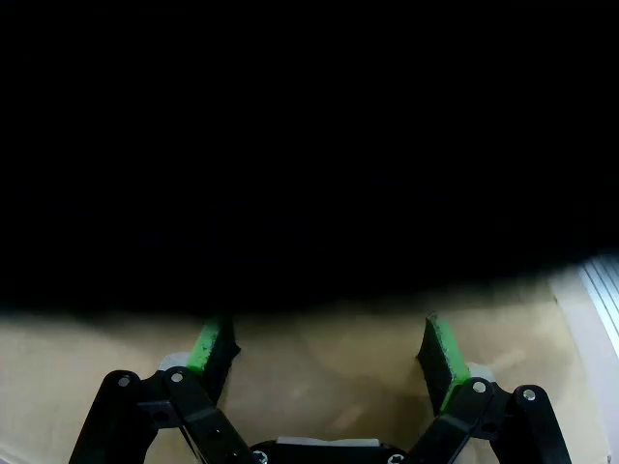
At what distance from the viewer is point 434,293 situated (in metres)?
0.303

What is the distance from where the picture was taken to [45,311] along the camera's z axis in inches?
10.80

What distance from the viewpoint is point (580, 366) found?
0.235m

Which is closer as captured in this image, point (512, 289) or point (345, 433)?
point (345, 433)

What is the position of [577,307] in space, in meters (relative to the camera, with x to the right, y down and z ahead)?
(0.275, 0.072, 0.282)

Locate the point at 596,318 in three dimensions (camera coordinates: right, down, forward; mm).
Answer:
(296, 84, 270)

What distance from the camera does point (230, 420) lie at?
0.220 m

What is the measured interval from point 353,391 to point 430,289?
4.82 inches

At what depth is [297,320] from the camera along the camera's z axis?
283 mm

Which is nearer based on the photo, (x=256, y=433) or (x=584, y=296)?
(x=256, y=433)

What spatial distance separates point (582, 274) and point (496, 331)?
15.9 centimetres

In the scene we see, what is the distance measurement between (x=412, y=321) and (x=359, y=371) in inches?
2.62

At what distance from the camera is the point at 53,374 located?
228 mm

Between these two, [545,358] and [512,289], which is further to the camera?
[512,289]

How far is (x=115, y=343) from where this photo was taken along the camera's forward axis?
0.258 meters

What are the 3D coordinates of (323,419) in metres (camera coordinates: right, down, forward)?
(0.009, 0.126, 0.222)

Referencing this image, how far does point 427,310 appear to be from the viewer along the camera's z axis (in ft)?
0.950

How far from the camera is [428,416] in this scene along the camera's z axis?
0.727ft

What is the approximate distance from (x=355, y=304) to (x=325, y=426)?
0.362 ft

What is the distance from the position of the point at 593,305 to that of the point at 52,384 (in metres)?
0.525

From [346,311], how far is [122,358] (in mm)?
193
